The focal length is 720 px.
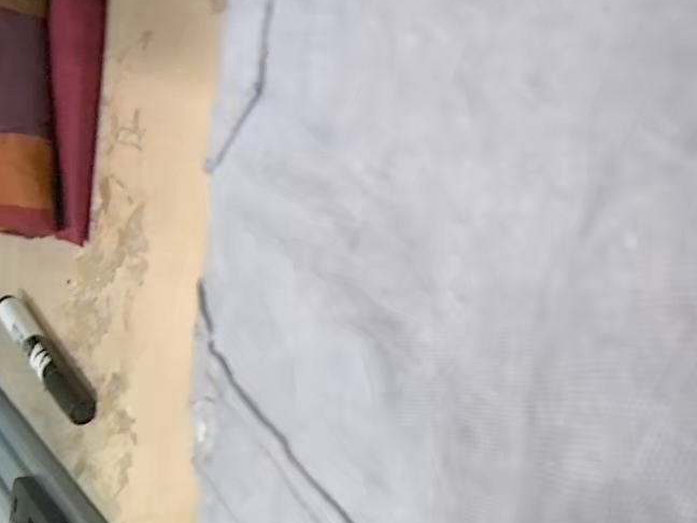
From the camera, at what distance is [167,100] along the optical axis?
0.370m

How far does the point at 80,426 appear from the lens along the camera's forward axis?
0.428 meters

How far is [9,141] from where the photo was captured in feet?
1.408

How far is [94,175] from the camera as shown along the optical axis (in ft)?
1.446

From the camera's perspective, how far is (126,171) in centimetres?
40.8
